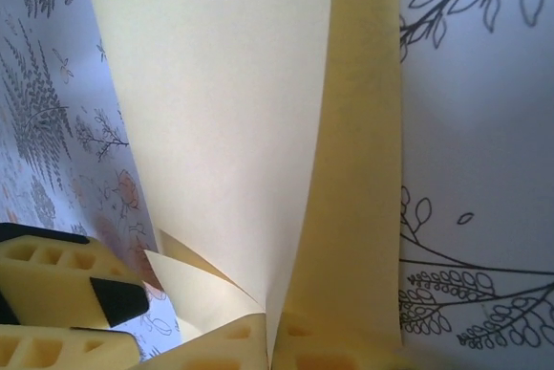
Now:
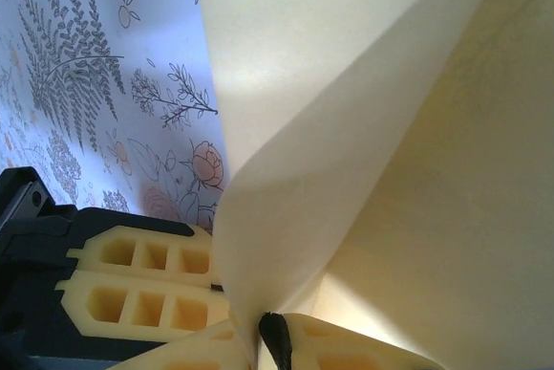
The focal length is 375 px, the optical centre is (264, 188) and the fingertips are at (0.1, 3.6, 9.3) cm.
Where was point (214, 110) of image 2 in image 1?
[124, 143]
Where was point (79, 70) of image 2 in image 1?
[43, 121]
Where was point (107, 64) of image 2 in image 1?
[59, 114]
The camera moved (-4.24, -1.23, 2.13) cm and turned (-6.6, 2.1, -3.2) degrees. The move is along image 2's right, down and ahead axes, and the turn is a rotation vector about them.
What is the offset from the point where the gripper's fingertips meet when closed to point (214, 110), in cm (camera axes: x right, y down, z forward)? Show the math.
Same point in image 1: (124, 143)
Lens distortion: small
Corrected for the turn = (124, 143) rotated by (6.6, -2.1, 3.2) degrees = (109, 89)
Parallax in x = 109 - 214 = -105 px
Pixels from centre = 109 - 264 = -155 px
Depth = (focal length * move right - pixels from centre * move ahead) / parallax = (375 * (-4.24) - (-155) * 2.13) / (-105) = (-1590 - (-330.15)) / (-105) = -1259.85 / (-105) = 12.0 cm
Right of the camera = (x - centre x) * depth / focal length = (214 - 264) * 12.0 / 375 = -1.6 cm
Down from the camera = (y - centre y) * depth / focal length = (110 - 188) * 12.0 / 375 = -2.5 cm
Offset = (right, down, depth) - fingertips = (-1.6, -2.5, 12.0) - (0.1, 3.6, 9.3) = (-1.7, -6.1, 2.7) cm
Would the fingertips close on that exact spot? no
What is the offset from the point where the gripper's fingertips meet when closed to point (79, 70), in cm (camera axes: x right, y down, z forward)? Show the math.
Same point in image 1: (43, 121)
Lens distortion: small
Corrected for the turn = (43, 121) rotated by (6.6, -2.1, 3.2) degrees = (23, 60)
Parallax in x = 23 - 79 = -56 px
Pixels from centre = 23 - 264 = -241 px
Depth = (focal length * move right - pixels from centre * move ahead) / parallax = (375 * (-4.24) - (-241) * 2.13) / (-56) = (-1590 - (-513.33)) / (-56) = -1076.67 / (-56) = 19.2 cm
Right of the camera = (x - centre x) * depth / focal length = (79 - 264) * 19.2 / 375 = -9.5 cm
Down from the camera = (y - centre y) * depth / focal length = (70 - 188) * 19.2 / 375 = -6.0 cm
Offset = (right, down, depth) - fingertips = (-9.5, -6.0, 19.2) - (0.1, 3.6, 9.3) = (-9.6, -9.6, 9.9) cm
Would the fingertips close on that exact spot? no
